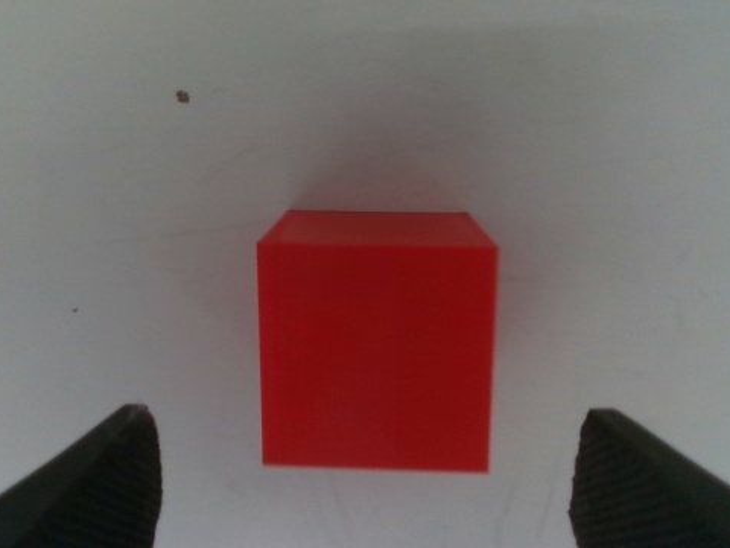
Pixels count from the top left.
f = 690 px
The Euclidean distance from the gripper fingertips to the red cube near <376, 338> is 1.0 in.
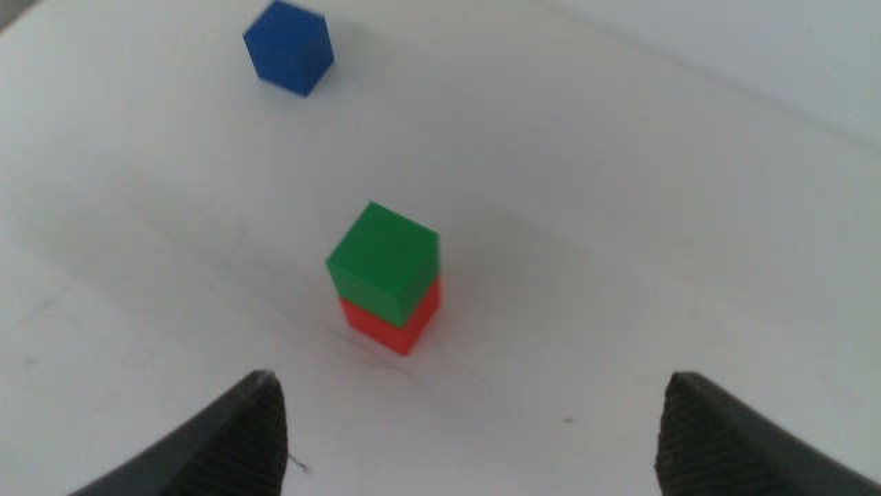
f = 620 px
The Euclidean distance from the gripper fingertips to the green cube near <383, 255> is 9.7 in.
